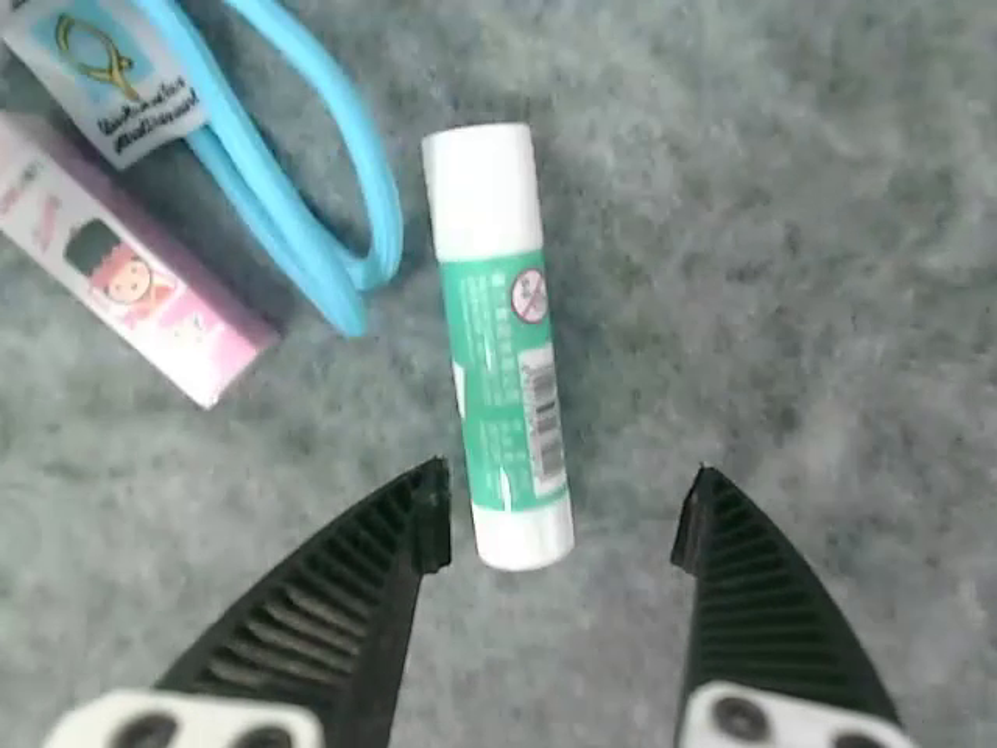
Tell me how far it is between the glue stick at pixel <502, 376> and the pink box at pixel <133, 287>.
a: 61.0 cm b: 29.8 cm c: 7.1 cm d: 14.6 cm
c
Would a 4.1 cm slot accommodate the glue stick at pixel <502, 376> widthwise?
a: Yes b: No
a
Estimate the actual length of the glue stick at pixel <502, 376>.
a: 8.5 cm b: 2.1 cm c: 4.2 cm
a
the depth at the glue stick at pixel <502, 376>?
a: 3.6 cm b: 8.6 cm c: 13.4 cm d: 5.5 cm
c
